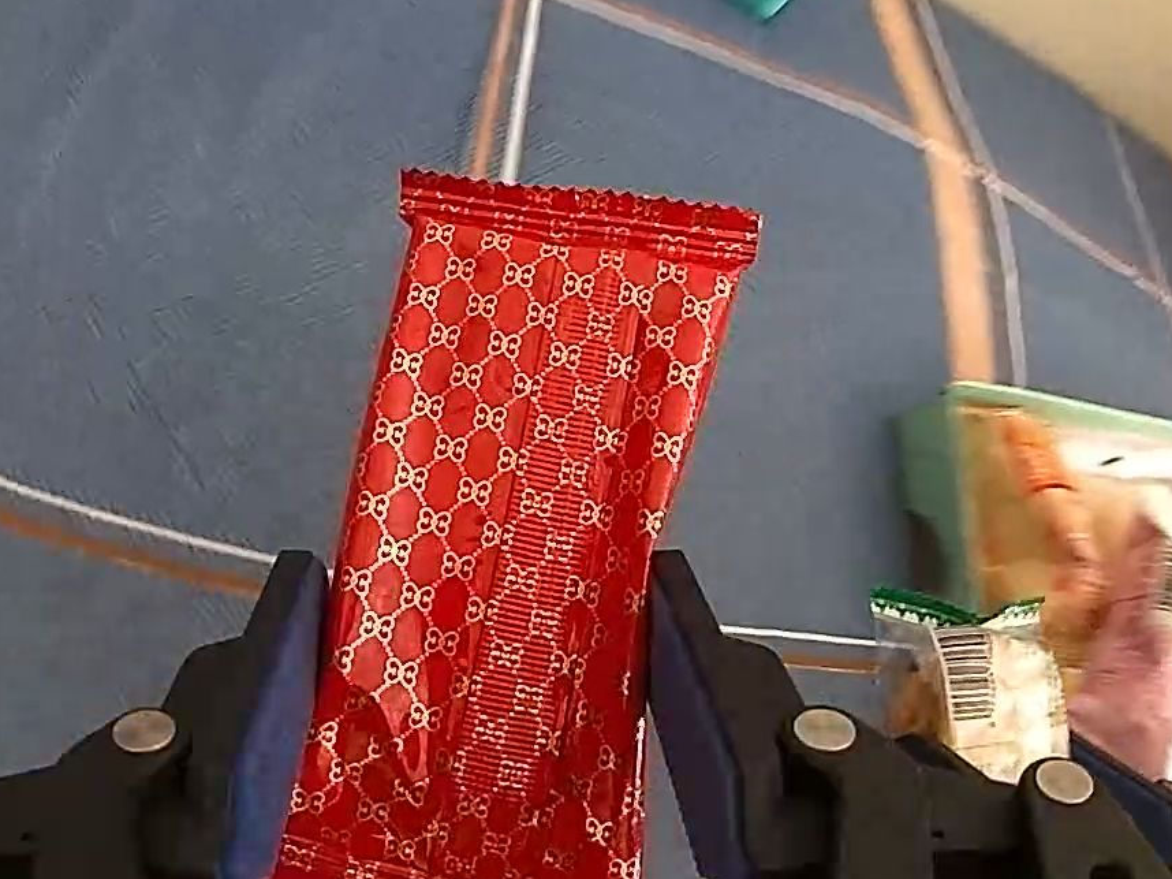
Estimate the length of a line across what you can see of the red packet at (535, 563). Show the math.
True span ~ 4.1 cm
Opposite edges: (343, 530), (645, 582)
Apparent span = sqrt((645 - 343)**2 + (582 - 530)**2) = 306 px
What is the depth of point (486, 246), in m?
0.121
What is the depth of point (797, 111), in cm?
30.2
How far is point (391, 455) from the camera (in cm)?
11.4
